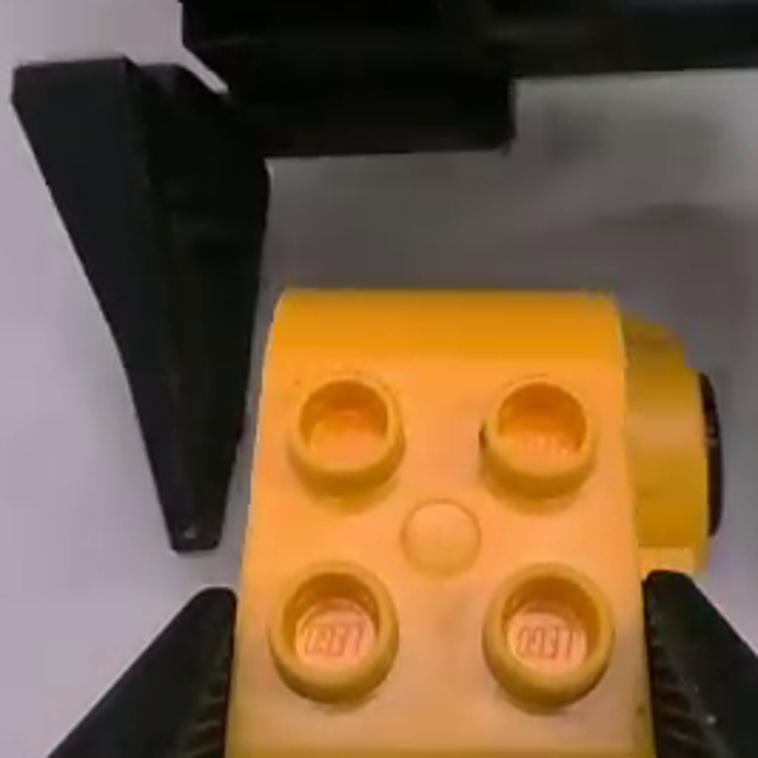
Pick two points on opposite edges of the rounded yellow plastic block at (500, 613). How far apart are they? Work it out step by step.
Physical size ≈ 3.1 cm
Edge pixels: (243, 590), (640, 626)
Apparent size = √((640 - 243)² + (626 - 590)²) = 399 px
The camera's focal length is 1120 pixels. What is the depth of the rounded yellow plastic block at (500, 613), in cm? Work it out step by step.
Distance from the camera = focal length × physical size / apparent size = 1120 × 3.1 / 399 = 8.7 cm
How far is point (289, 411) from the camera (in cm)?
9.6
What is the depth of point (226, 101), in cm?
19.6
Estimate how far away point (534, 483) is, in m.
0.090
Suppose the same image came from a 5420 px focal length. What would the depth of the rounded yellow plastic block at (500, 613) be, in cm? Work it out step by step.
Distance from the camera = focal length × physical size / apparent size = 5420 × 3.1 / 399 = 42.1 cm
